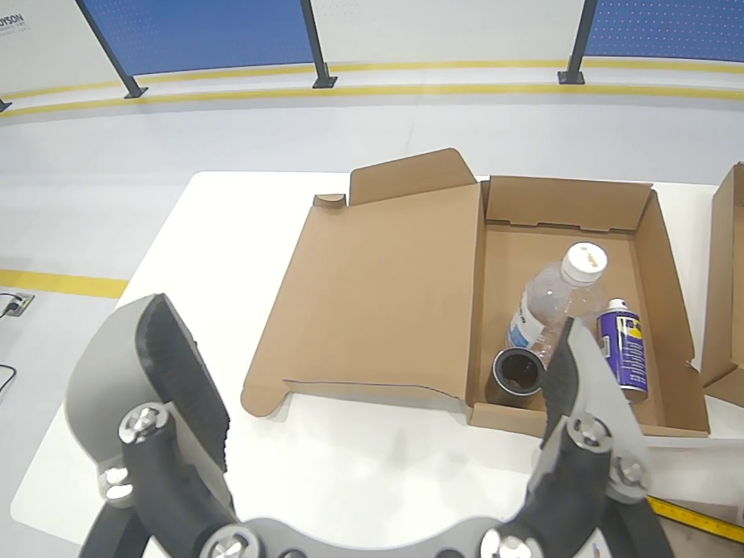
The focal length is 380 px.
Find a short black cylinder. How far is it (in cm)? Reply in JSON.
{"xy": [515, 379], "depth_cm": 37.7}
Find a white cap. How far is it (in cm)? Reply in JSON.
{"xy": [586, 260], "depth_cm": 29.2}
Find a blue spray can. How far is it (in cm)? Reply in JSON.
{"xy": [621, 335], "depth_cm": 39.9}
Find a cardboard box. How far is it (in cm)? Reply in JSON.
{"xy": [405, 280], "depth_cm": 47.2}
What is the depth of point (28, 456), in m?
1.267
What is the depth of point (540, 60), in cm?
214.2
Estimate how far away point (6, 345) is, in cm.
154.5
